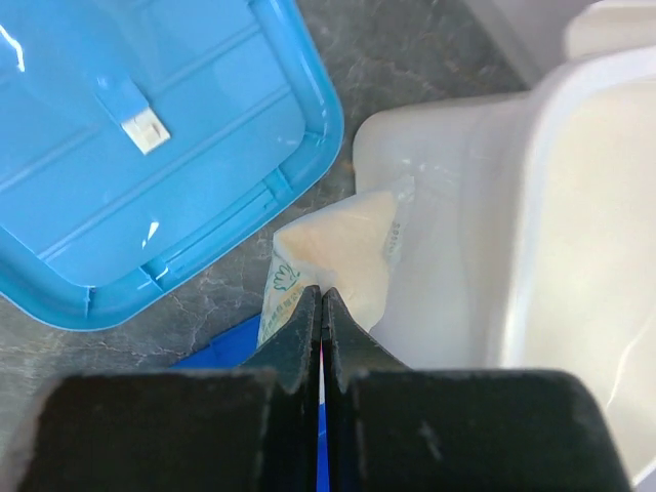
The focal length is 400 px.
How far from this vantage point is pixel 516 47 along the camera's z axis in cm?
35.7

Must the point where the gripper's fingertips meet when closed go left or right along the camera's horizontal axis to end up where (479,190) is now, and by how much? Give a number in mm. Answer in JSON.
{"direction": "right", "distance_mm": 76}

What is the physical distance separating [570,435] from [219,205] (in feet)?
0.874

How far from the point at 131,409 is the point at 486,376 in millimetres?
29

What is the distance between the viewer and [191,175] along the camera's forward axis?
263 millimetres

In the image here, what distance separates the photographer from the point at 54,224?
237 mm

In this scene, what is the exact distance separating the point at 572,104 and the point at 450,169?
0.217 feet

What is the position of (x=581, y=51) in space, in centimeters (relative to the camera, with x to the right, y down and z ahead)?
(12.4, -9.5, 19.4)

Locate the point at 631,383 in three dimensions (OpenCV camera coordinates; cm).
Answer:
(27.4, 12.2, 35.7)

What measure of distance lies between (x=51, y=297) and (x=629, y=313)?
0.445 metres

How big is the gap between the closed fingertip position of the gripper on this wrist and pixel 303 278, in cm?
1.1

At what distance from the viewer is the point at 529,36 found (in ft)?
1.121

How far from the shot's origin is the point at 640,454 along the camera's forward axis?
34.1 cm

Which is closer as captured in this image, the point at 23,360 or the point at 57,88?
the point at 57,88

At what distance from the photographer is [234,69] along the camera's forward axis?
0.846ft

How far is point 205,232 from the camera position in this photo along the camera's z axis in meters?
0.276

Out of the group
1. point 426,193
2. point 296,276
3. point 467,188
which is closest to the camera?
point 296,276

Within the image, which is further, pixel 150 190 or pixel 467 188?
pixel 150 190

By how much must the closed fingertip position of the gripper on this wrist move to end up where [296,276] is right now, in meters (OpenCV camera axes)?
(-0.009, -0.006, 0.008)

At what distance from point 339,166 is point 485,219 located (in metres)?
0.154

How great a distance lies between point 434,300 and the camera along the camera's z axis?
0.832 feet

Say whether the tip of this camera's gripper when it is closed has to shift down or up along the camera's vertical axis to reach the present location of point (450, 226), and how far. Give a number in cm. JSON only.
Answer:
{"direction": "up", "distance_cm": 2.9}

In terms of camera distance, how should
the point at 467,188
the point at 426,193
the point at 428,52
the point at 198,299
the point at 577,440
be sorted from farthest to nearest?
the point at 428,52, the point at 198,299, the point at 426,193, the point at 467,188, the point at 577,440

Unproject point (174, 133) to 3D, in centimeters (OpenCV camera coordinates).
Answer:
(-9.5, -7.2, 25.1)

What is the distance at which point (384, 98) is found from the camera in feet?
1.054

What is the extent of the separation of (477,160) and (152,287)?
215mm

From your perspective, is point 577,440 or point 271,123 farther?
point 271,123
